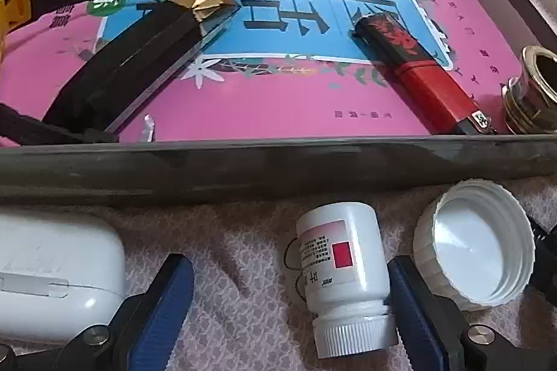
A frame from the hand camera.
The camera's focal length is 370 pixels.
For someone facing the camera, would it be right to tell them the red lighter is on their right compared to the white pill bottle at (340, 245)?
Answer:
No.
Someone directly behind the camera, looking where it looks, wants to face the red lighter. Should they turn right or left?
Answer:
Right.
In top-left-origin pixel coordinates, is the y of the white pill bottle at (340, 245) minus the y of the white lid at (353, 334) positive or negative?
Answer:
Negative.
